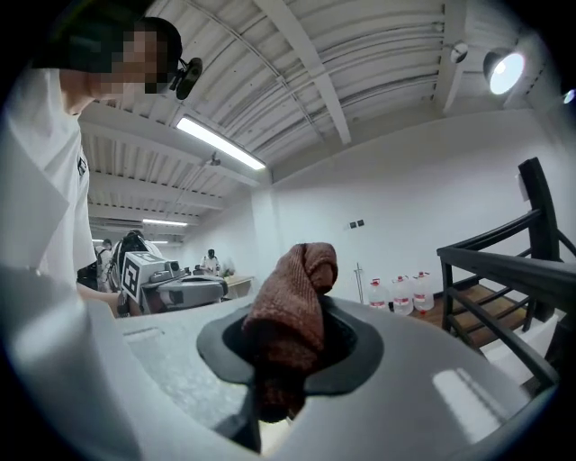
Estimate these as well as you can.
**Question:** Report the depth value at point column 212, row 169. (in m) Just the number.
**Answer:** 1.815

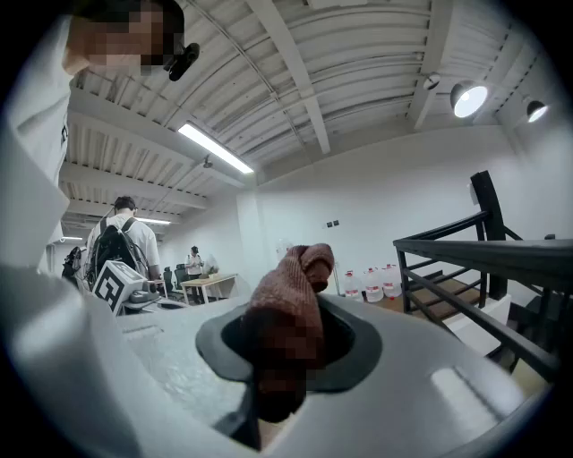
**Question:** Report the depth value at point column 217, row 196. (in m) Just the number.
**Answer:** 3.203

